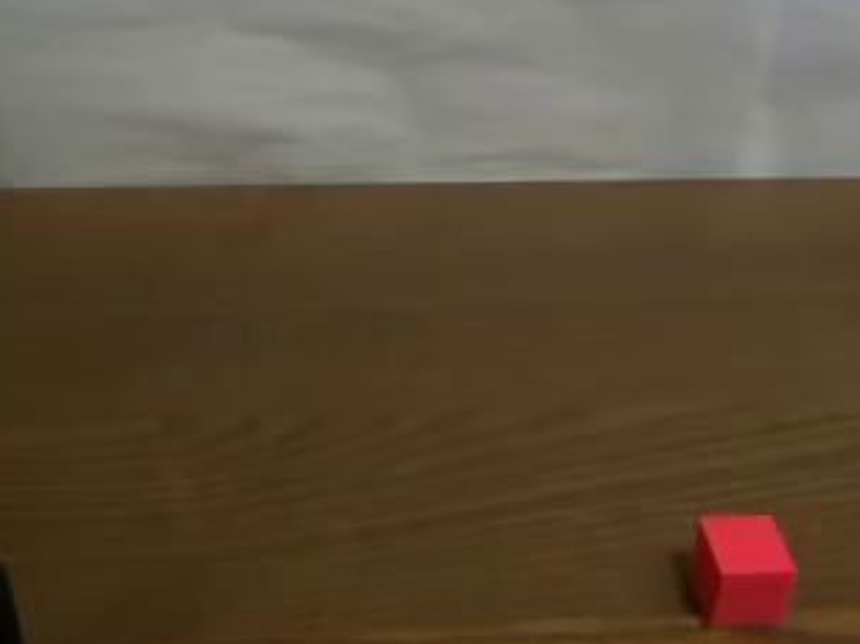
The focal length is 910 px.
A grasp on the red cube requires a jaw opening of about 3.3cm.
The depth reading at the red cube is 30.2cm.
